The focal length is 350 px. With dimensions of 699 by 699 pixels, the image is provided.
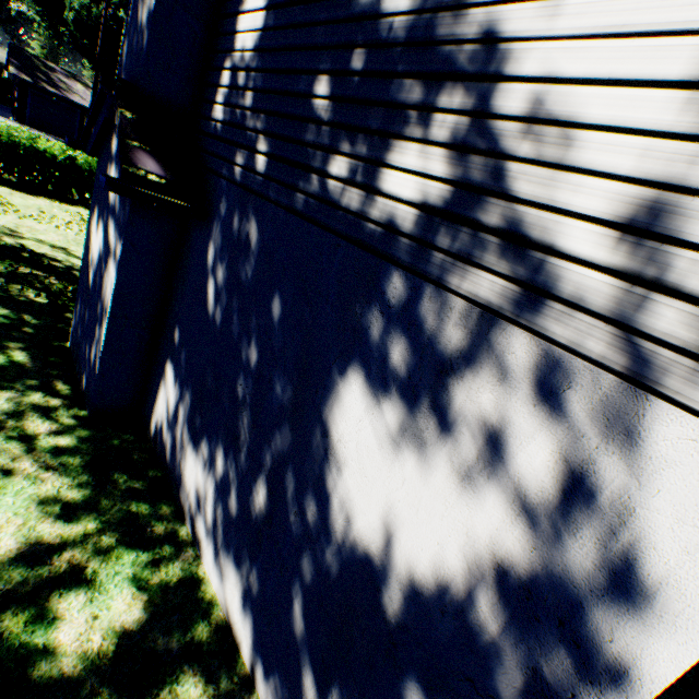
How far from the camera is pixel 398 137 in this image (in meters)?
2.12

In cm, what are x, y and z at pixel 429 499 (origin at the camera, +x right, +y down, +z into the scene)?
(43, 81, 188)

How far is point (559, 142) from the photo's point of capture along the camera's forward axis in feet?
4.99

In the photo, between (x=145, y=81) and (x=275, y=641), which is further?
(x=145, y=81)

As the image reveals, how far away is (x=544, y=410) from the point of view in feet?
4.99

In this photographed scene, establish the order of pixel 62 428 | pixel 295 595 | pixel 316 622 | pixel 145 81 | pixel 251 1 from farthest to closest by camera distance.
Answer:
1. pixel 62 428
2. pixel 145 81
3. pixel 251 1
4. pixel 295 595
5. pixel 316 622

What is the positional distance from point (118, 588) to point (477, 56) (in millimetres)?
4730

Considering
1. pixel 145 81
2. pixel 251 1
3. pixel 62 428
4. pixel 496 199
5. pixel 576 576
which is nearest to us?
pixel 576 576

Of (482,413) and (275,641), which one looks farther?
(275,641)

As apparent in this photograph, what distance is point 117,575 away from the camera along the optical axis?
126 inches

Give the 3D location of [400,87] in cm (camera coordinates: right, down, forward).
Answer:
(31, -159, 212)

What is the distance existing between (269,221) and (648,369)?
2.77 m

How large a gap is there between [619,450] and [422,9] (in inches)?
100

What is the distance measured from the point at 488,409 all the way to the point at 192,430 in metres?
3.33

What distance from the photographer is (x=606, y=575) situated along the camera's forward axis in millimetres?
1352

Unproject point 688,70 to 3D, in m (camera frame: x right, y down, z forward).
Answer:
(1.21, -1.00, 1.25)

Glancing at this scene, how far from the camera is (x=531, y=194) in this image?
1.59 metres

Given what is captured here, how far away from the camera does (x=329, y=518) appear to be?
7.83ft

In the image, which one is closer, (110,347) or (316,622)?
(316,622)

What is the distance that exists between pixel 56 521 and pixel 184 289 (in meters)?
2.67

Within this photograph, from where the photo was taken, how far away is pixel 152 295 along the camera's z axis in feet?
14.5

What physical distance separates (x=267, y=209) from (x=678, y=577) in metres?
3.31

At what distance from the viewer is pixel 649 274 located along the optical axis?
1302 mm
